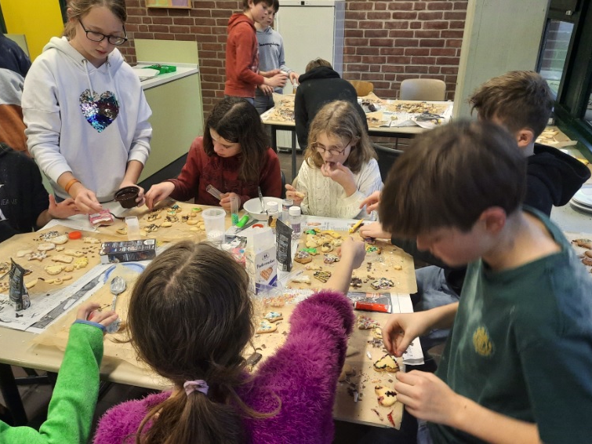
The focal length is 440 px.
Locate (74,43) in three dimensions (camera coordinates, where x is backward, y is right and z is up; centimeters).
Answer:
(-205, -102, 82)

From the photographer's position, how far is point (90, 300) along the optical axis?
1.55 meters

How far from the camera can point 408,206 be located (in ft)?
2.63

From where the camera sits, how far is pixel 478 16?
3.65 metres

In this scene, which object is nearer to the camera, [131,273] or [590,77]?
[131,273]

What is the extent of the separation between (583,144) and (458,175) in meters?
2.91

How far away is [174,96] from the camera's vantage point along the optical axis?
5064mm

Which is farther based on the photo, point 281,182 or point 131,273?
point 281,182

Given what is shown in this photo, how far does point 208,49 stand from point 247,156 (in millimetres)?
3882

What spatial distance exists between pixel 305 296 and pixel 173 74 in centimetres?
420

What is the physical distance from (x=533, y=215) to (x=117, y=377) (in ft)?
3.80

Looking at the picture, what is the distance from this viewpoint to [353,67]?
533 centimetres

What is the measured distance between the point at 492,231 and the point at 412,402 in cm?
44

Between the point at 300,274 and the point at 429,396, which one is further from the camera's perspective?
the point at 300,274

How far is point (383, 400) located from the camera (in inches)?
45.5

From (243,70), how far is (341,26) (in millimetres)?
1611

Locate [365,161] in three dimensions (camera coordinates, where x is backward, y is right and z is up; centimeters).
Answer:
(-234, 37, 32)

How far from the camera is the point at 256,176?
237 centimetres

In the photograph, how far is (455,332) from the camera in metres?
1.11

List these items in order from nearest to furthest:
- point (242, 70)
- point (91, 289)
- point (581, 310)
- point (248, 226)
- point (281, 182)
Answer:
point (581, 310) < point (91, 289) < point (248, 226) < point (281, 182) < point (242, 70)

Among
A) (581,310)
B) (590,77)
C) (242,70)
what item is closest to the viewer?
(581,310)

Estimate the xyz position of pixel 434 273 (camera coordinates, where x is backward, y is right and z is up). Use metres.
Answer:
(-2.04, 0.64, -0.24)

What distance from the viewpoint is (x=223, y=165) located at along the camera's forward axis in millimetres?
2406
